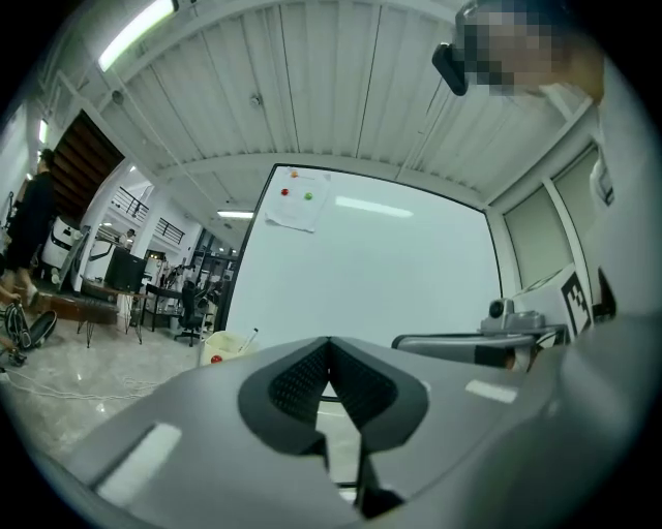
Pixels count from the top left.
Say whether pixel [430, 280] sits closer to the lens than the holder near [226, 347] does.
nope
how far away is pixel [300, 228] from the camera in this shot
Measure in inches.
19.9 inches
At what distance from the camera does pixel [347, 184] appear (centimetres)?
57.4 centimetres
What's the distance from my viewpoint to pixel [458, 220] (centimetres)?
57.0 centimetres
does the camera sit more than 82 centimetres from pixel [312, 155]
yep
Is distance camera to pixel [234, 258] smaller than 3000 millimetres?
nope
